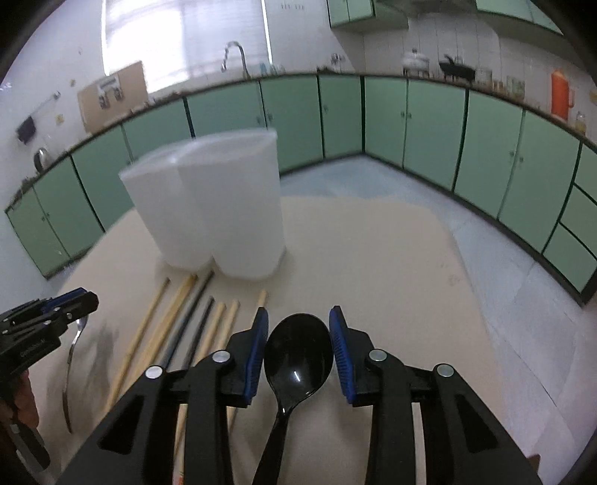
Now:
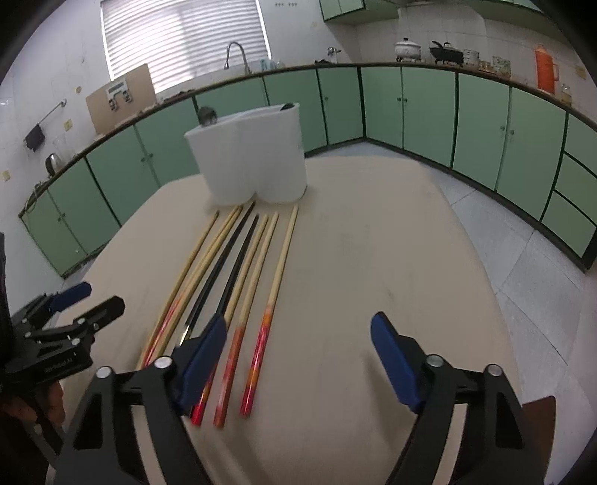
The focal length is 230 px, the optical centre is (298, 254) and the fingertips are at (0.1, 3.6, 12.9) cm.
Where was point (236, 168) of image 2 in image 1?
[185, 227]
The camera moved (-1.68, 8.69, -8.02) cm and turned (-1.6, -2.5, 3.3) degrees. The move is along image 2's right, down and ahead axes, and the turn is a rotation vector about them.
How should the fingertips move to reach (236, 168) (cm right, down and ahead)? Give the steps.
Match in image 1: (185, 227)
Lens distortion: too large to triangulate
Estimated depth ≈ 27.9 cm
Right of the camera ≈ -8.1 cm
Down from the camera ≈ -11.3 cm
From the fingertips = (right, down, depth) - fingertips = (-8.1, -11.3, 27.9) - (0.1, 3.6, 12.9) = (-8.2, -14.9, 15.0) cm
If I closed now, would that point be between the fingertips? no
